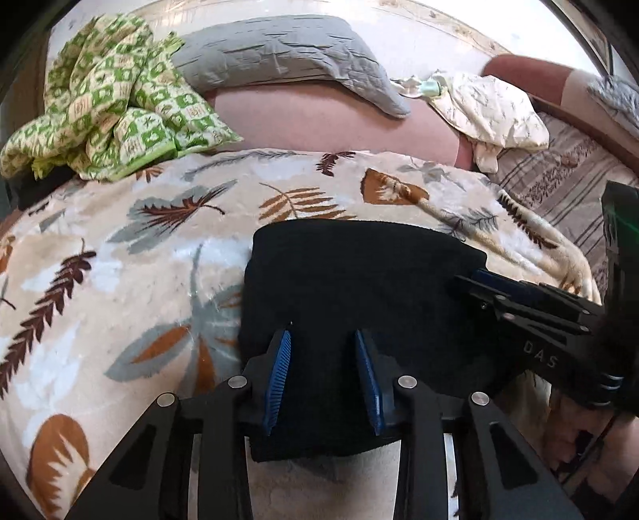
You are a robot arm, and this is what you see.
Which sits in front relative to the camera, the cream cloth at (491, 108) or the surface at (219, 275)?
The surface at (219, 275).
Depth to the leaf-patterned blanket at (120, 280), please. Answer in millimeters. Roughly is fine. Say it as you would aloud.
One hundred twenty-four millimetres.
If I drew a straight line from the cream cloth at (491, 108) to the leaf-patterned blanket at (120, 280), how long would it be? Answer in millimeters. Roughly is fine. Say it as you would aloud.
Seven hundred eighty millimetres.
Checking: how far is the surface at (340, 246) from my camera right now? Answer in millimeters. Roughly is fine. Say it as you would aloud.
One hundred sixty-three millimetres.
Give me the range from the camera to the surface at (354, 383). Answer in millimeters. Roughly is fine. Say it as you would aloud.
One hundred eight millimetres.
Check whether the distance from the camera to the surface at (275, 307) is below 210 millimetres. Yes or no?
Yes.
